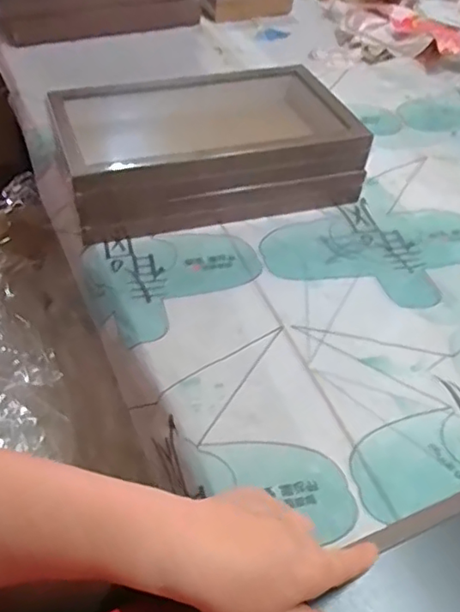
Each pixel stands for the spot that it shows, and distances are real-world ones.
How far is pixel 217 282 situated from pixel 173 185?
11.6 cm

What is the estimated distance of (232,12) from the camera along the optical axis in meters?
1.199

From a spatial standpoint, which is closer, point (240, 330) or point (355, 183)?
point (240, 330)

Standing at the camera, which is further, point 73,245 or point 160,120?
point 160,120

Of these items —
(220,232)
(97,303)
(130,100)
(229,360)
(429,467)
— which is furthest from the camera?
(130,100)

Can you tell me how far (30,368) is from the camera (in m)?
0.716

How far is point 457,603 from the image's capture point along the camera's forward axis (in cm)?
35.3

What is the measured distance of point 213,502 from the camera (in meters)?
0.329

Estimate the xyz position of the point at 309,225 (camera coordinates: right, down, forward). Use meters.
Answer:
(0.094, -0.095, 0.724)

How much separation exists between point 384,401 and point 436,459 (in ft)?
0.222

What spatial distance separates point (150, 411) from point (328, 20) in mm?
996

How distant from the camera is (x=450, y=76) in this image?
1051 millimetres

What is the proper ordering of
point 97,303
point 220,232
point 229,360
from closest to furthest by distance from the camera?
point 229,360 → point 97,303 → point 220,232

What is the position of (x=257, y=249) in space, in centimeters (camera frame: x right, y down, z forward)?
(3.0, -6.4, 68.5)

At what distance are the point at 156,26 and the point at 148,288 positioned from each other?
2.487 feet

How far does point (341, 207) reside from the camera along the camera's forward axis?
0.752 meters

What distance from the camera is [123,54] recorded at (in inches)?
40.46

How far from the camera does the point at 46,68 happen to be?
0.974m

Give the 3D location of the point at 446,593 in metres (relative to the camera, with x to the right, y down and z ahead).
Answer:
(0.136, 0.182, 0.357)

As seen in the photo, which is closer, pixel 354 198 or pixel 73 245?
pixel 73 245

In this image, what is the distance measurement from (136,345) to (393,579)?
0.314 metres

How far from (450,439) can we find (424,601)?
18.1 cm

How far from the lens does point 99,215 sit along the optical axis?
0.647 meters
